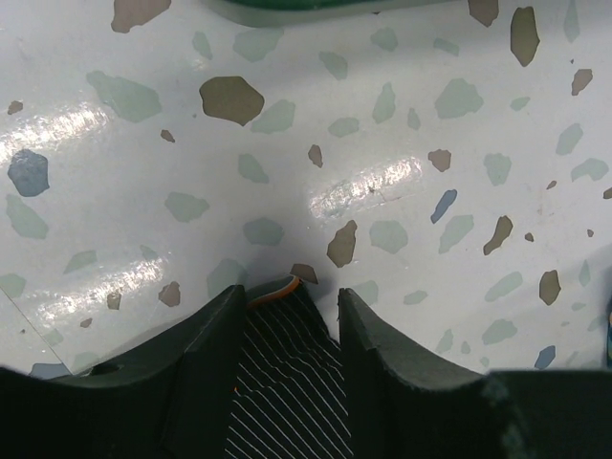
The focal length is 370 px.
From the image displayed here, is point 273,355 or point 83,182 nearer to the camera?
point 83,182

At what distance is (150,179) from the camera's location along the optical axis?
131 mm

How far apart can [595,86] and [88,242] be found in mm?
211

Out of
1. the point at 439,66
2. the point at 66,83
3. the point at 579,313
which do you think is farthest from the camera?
the point at 579,313

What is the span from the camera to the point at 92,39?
114mm

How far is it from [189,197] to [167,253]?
2.4 centimetres

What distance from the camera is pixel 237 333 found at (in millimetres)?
100

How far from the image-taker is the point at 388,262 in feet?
0.534

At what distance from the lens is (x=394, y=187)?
0.151 metres

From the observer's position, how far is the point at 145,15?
4.51 inches

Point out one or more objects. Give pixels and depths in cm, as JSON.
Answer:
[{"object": "underwear", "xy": [285, 382], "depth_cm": 16.5}]

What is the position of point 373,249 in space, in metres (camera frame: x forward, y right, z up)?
(0.159, 0.026, -0.007)

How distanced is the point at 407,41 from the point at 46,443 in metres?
0.145

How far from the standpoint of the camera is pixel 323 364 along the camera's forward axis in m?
0.168

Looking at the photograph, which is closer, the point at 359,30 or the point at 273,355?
the point at 359,30

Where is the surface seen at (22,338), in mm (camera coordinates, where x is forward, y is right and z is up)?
(141, -111, -41)

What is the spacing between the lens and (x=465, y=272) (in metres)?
0.173

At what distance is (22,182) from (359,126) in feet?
0.387
